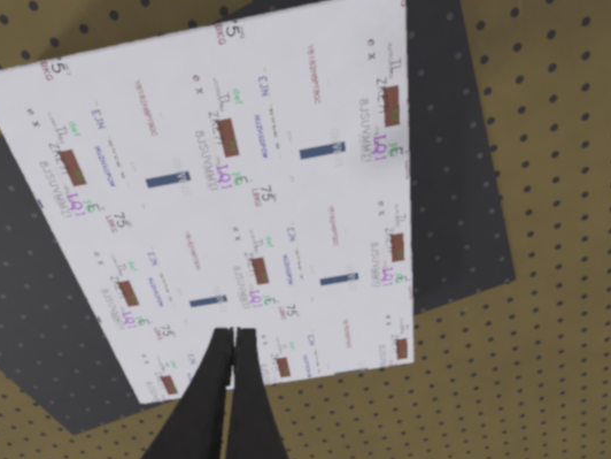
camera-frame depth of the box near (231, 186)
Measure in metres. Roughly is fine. 0.17 m
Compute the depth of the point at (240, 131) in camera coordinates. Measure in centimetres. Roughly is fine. 16 cm
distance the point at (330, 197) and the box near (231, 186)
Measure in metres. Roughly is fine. 0.04 m
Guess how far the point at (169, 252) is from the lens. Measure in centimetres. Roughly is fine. 19 cm
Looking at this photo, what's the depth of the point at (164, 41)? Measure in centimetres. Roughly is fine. 14 cm
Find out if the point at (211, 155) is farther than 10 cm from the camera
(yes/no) yes
